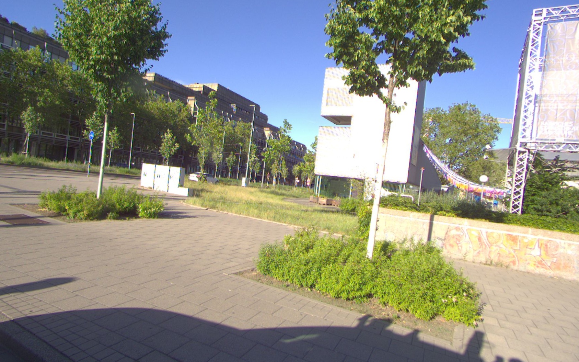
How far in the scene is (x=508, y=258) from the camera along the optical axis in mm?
7570

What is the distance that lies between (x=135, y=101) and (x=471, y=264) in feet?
30.0

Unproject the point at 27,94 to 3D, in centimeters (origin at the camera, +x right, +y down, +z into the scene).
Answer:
(-3760, -1186, 4804)

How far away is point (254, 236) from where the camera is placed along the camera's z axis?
25.6ft

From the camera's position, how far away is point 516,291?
18.8ft

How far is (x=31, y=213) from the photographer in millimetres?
7546

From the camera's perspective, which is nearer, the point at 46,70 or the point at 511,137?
the point at 511,137

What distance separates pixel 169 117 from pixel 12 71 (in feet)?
95.9

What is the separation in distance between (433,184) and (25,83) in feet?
209

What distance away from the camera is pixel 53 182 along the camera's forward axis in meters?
17.0

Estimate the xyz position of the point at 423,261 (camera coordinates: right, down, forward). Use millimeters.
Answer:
(2096, 1224, 5328)

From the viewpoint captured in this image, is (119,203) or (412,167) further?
(412,167)

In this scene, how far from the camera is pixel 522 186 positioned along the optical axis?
13283mm

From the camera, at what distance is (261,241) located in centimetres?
739

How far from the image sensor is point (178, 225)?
8070 mm

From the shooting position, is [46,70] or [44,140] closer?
[46,70]

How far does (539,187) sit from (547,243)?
27.5ft

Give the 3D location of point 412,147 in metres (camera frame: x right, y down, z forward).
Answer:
(11.49, -3.01, 32.06)

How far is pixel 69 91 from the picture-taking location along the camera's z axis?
61200mm

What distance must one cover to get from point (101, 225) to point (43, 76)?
70082mm

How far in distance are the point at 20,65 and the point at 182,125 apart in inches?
1305

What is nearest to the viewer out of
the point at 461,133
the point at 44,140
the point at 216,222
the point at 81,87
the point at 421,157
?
the point at 216,222

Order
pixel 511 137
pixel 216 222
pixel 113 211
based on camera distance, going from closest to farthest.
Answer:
pixel 113 211
pixel 216 222
pixel 511 137
